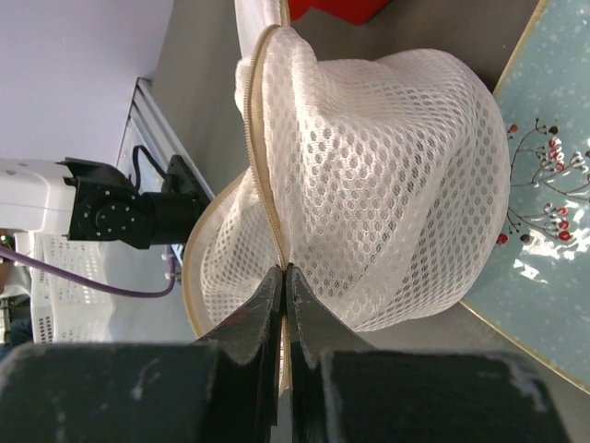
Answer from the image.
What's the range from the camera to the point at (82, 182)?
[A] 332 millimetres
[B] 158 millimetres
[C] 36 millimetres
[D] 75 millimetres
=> A
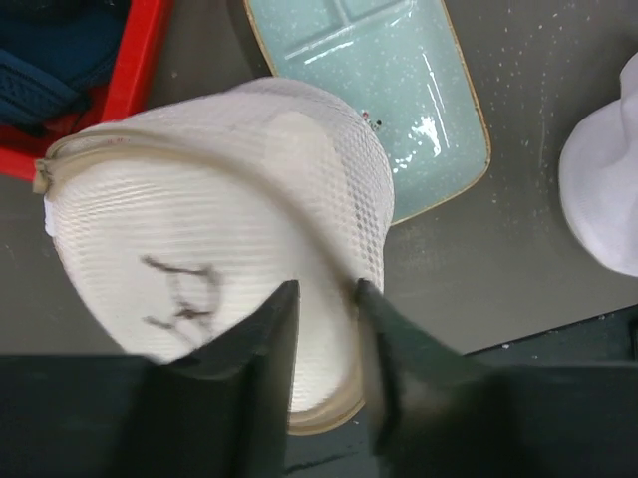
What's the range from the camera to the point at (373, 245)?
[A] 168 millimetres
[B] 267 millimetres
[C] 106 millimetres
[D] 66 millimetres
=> A
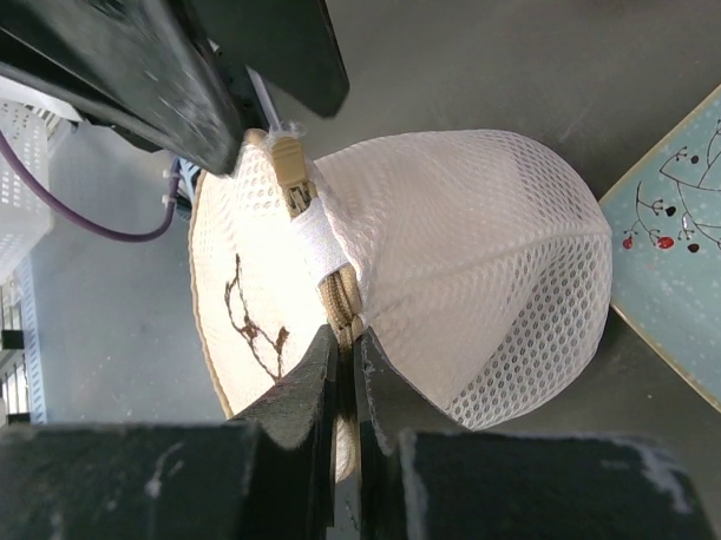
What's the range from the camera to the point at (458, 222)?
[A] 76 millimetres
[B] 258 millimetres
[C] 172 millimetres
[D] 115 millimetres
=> C
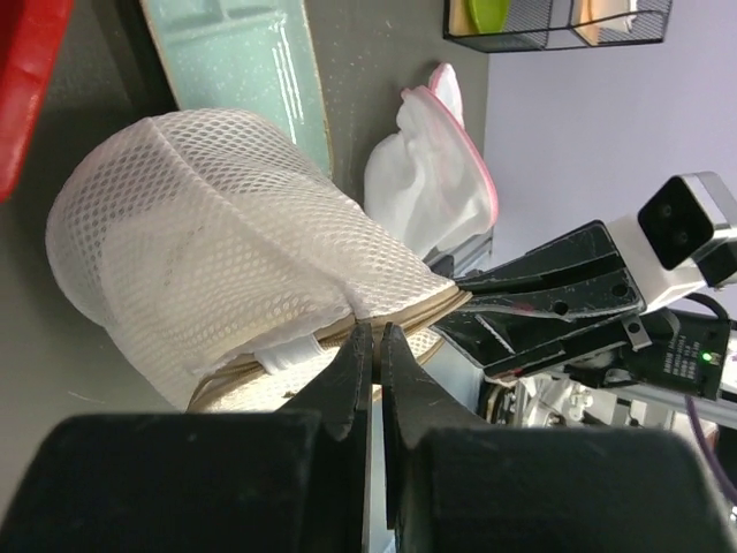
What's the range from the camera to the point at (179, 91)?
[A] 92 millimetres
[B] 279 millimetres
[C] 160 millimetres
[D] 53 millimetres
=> B
